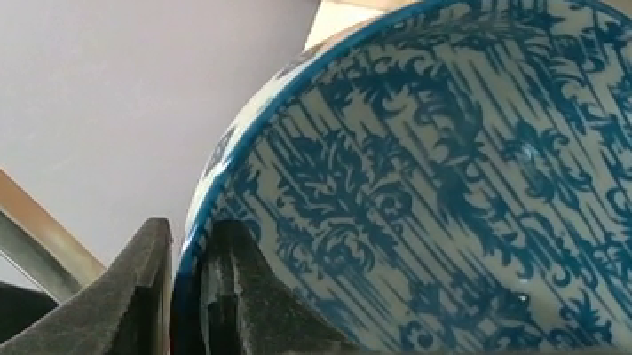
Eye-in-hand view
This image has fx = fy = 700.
the bowl located at <478, 173> left-right relation to gripper: right
